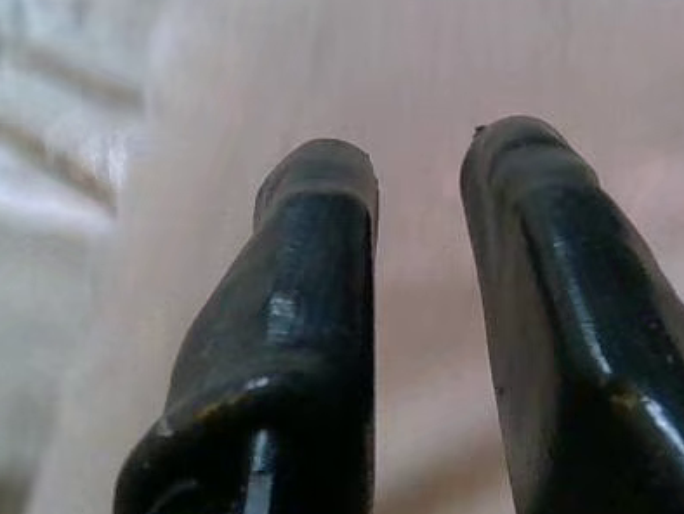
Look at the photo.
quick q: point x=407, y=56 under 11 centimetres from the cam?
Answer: no
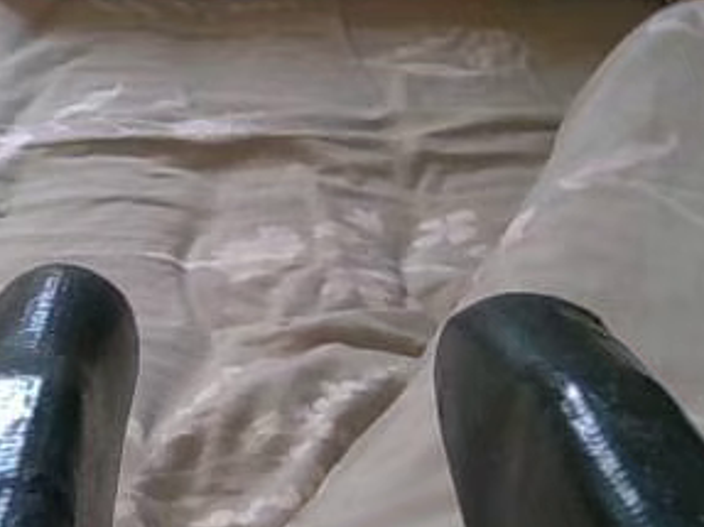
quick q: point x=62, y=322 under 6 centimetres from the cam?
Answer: no
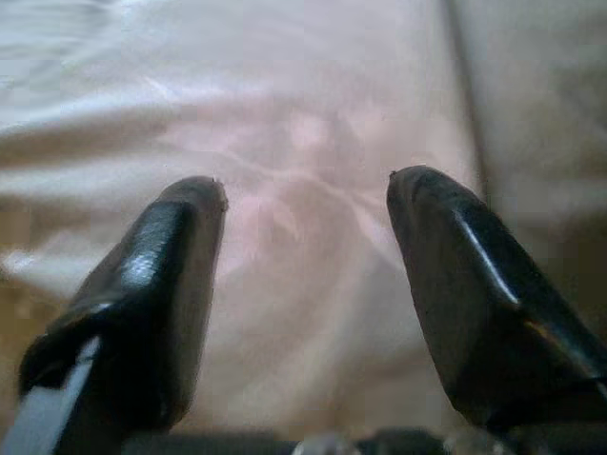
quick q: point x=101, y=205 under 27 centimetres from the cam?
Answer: yes
